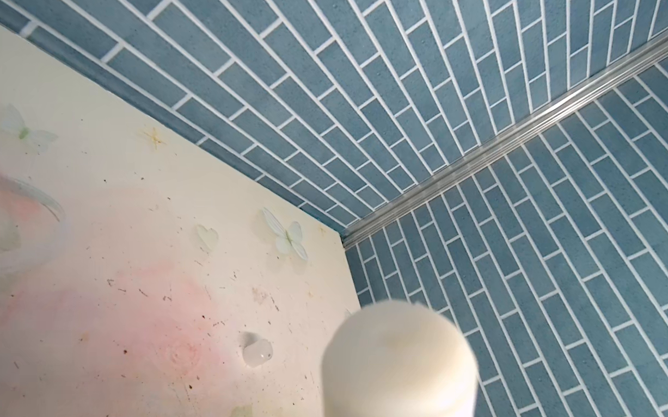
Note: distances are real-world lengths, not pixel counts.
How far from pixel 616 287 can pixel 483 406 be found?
12.36 inches

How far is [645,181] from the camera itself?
596 millimetres

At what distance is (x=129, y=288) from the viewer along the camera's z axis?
38.4 centimetres

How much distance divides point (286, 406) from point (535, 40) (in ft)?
2.170

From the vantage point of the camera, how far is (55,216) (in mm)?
367

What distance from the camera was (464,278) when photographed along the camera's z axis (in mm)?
729

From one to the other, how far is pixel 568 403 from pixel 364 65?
62.4 centimetres

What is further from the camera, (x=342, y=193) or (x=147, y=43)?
(x=342, y=193)

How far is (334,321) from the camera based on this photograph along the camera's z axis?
25.91 inches

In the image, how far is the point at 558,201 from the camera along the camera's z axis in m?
0.671

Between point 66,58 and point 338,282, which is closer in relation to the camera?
point 66,58

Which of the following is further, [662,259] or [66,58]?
[662,259]

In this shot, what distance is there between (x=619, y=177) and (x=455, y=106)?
0.337 m

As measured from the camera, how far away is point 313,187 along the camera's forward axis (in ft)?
2.526

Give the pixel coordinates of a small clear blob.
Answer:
(257, 351)

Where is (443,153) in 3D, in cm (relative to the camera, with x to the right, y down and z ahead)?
(24.1, -10.8, 77.6)

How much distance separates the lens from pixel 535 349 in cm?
61.0

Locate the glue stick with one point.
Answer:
(398, 415)

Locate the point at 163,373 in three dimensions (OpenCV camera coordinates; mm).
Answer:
(-157, 147, 365)
